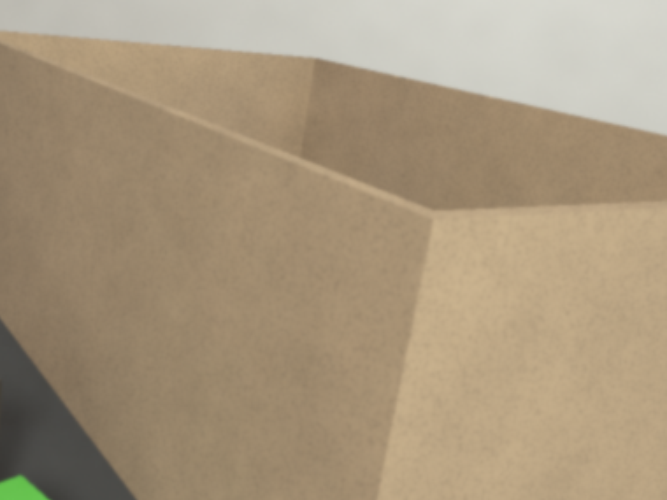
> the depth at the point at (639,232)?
The depth is 13.4 inches.
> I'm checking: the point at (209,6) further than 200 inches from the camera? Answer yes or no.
No
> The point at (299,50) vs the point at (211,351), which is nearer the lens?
Going with the point at (211,351).
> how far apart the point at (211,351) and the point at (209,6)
Around 99.2 inches.
